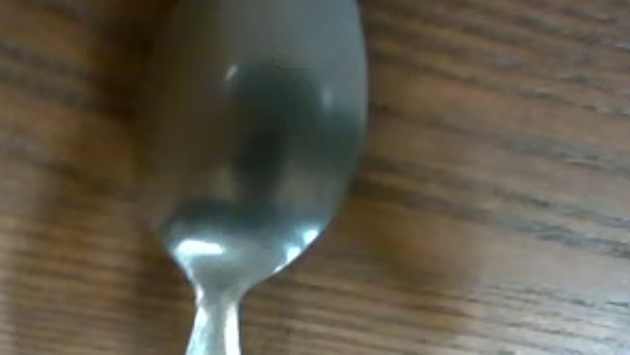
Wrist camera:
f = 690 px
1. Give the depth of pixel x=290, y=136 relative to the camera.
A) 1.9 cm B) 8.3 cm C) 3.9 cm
B) 8.3 cm
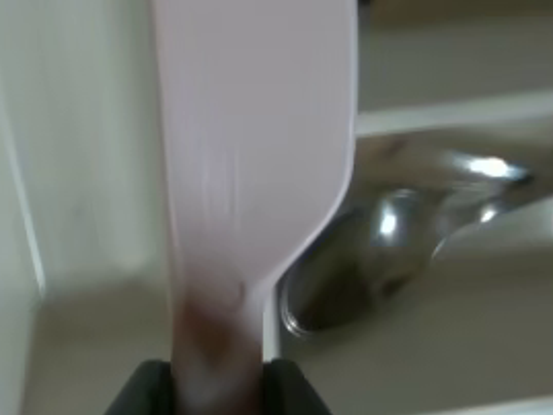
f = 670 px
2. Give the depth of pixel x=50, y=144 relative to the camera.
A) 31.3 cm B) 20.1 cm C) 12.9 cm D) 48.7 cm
B) 20.1 cm
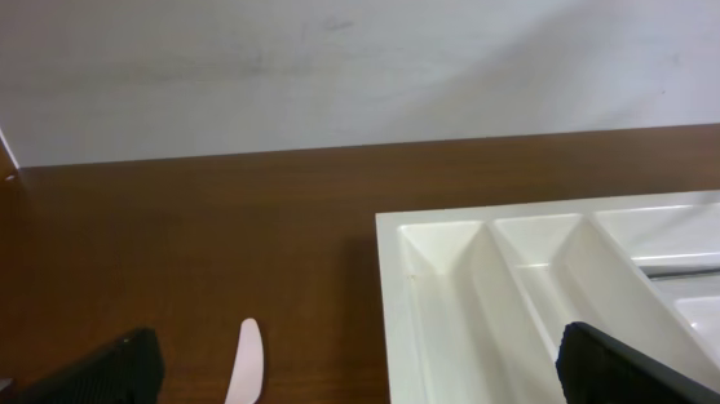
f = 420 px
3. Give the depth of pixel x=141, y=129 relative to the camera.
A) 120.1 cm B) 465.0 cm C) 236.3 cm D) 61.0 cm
D) 61.0 cm
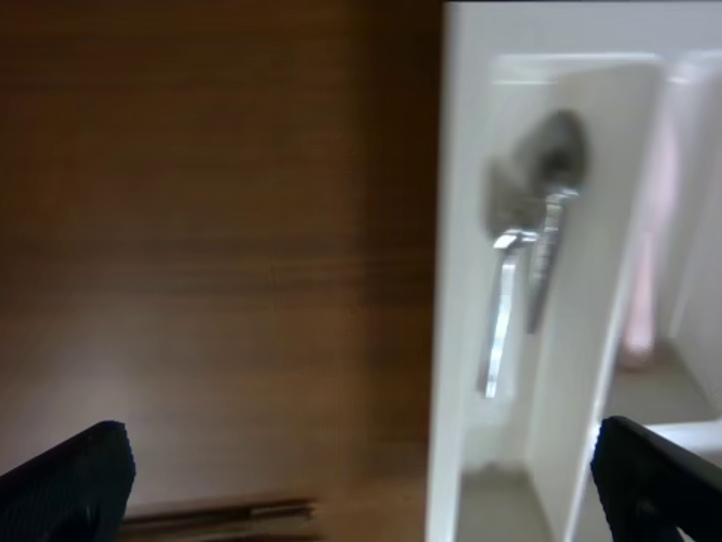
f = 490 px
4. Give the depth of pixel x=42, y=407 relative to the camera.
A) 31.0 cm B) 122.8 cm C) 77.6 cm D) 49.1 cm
A) 31.0 cm
